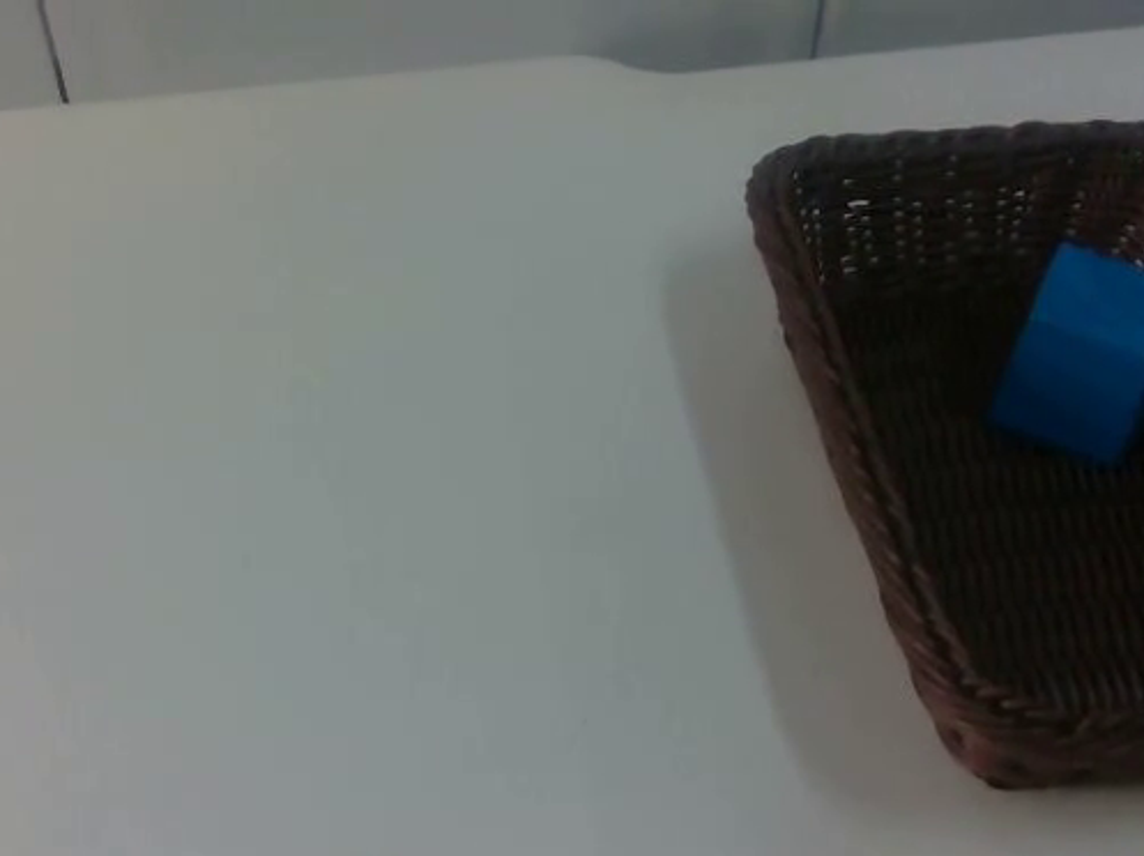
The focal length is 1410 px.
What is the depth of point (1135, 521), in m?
0.515
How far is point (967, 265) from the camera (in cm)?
59.5
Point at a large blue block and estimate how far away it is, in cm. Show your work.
Pixel: (1087, 355)
Endpoints: (1057, 446), (1131, 263)
Apparent size = √((1131 − 1057)² + (446 − 263)²) = 197 px
Actual size ≈ 7.0 cm
Depth = focal length × actual size / apparent size = 1410 × 7.0 / 197 = 50.1 cm
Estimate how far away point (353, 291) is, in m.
0.626
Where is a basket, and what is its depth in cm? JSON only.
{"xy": [903, 528], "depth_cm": 43.7}
